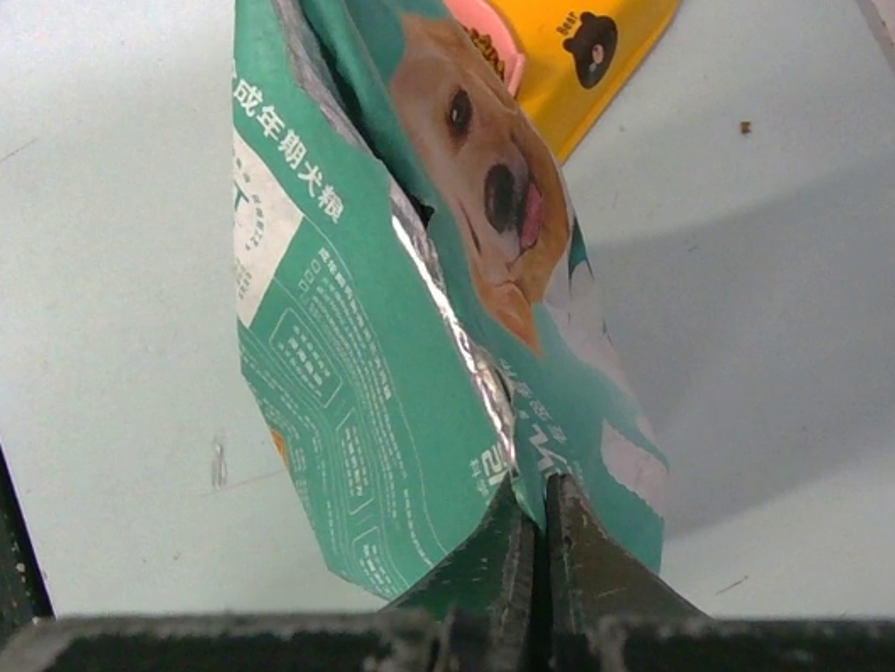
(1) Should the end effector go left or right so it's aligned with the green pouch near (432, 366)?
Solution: The green pouch near (432, 366) is positioned to the gripper's left.
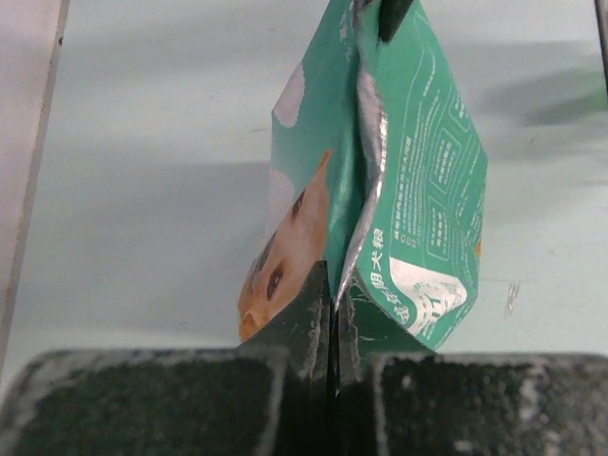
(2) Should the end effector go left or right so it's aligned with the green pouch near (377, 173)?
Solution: The green pouch near (377, 173) is positioned to the gripper's right.
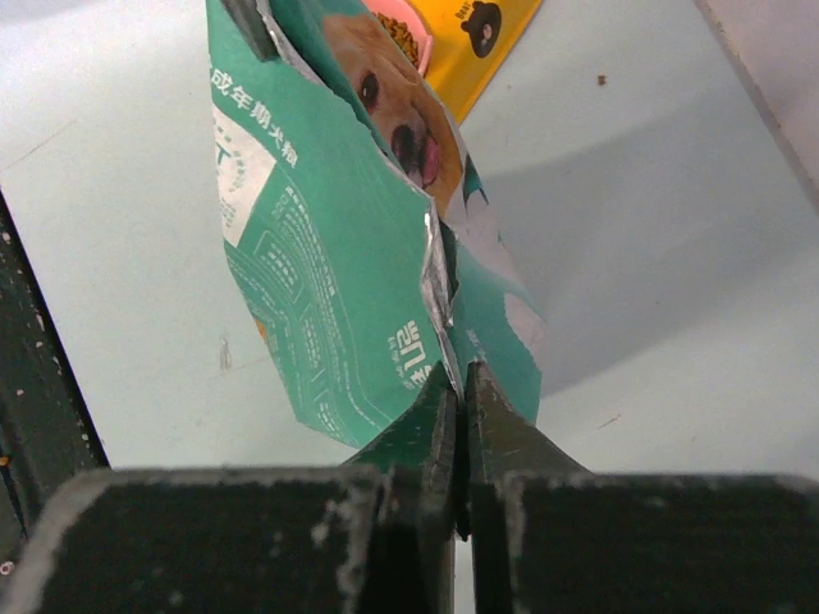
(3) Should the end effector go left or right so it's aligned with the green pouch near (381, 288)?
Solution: The green pouch near (381, 288) is positioned to the gripper's left.
